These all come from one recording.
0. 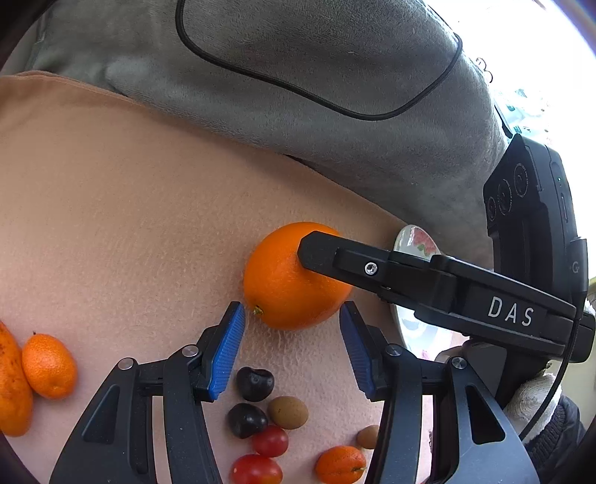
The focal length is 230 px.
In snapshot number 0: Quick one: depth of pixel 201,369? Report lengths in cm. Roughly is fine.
Depth: 7 centimeters.
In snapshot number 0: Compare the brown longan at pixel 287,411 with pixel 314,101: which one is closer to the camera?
The nearer one is the brown longan at pixel 287,411.
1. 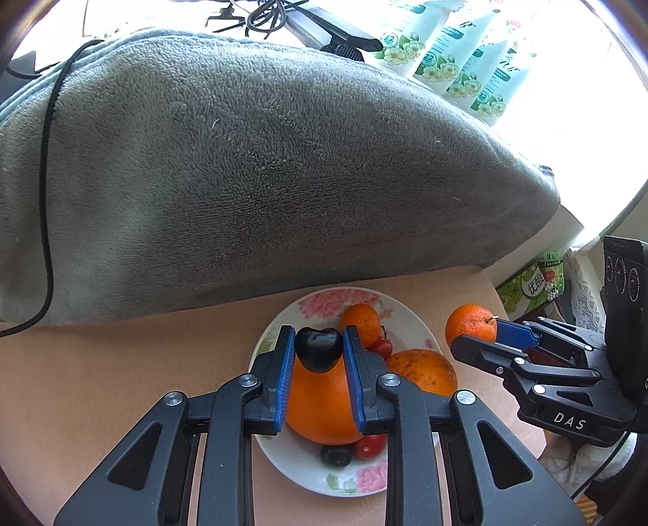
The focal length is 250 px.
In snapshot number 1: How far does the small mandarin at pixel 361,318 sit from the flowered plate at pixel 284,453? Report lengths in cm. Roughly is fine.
Straight line: 12 centimeters.
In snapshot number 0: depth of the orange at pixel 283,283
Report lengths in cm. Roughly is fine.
Roughly 13 centimeters from the viewpoint.
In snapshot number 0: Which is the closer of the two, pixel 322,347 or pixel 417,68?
Pixel 417,68 is closest.
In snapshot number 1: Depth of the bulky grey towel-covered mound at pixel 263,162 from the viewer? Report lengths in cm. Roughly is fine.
Somewhere near 9 centimeters.
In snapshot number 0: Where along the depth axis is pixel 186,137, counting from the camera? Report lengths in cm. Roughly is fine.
Pixel 186,137 sits about 17 centimeters away.
